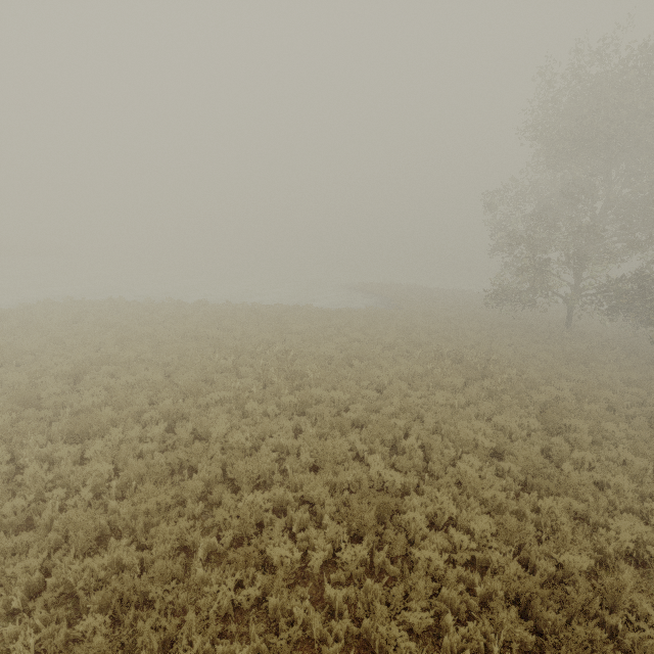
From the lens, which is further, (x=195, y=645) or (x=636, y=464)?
(x=636, y=464)

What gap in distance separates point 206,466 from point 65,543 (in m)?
2.64

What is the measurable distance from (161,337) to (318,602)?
539 inches

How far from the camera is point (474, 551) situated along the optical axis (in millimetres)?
6352

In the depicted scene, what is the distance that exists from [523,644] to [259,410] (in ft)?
24.4

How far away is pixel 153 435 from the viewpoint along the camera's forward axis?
8.58 metres

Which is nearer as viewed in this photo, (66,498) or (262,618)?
(262,618)

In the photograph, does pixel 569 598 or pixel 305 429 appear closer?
pixel 569 598

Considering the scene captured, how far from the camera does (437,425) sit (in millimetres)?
10406

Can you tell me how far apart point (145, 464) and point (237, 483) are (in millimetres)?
2213

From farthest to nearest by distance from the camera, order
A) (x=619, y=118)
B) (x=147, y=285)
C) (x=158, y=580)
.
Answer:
1. (x=147, y=285)
2. (x=619, y=118)
3. (x=158, y=580)

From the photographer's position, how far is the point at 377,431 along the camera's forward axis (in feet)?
30.2

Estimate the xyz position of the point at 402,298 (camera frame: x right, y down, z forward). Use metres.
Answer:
(7.11, -2.66, 30.97)

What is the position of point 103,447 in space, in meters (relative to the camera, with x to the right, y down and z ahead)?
(-5.41, 2.91, 7.92)

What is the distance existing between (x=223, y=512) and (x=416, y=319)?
20.4 meters

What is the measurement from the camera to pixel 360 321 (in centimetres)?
2202

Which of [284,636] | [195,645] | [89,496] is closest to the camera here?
[195,645]

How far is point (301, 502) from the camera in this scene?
23.5 ft

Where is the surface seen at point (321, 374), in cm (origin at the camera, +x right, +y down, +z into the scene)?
(-21, 181, 1248)

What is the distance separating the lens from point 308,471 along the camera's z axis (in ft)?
25.1
